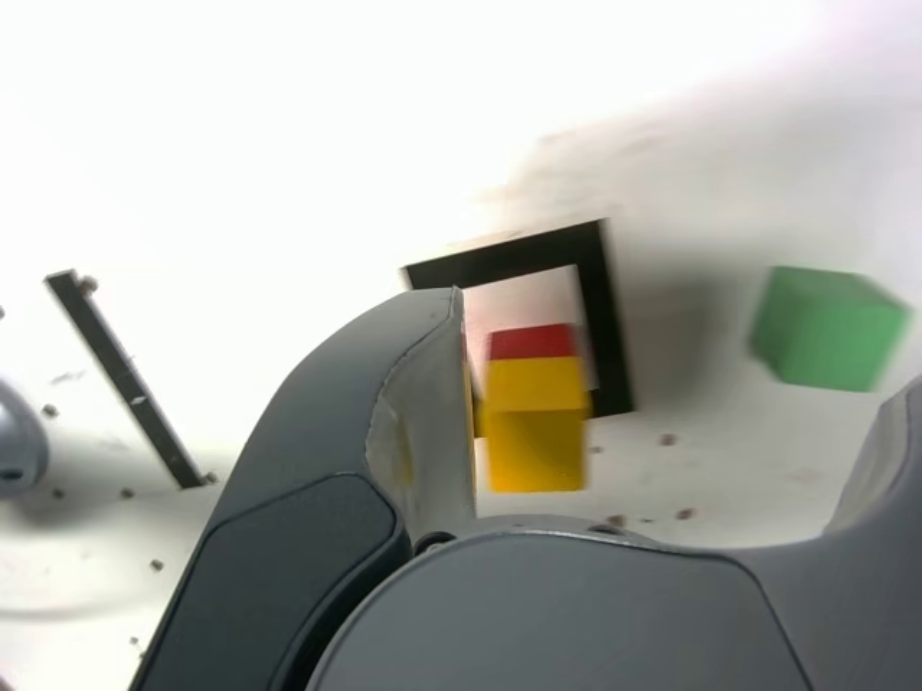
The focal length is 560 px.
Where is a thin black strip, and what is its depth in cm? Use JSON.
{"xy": [84, 315], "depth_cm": 30.5}
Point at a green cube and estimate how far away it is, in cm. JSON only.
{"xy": [827, 330], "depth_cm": 22.4}
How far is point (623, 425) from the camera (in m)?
0.302
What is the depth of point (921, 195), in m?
0.233
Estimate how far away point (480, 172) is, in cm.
24.8
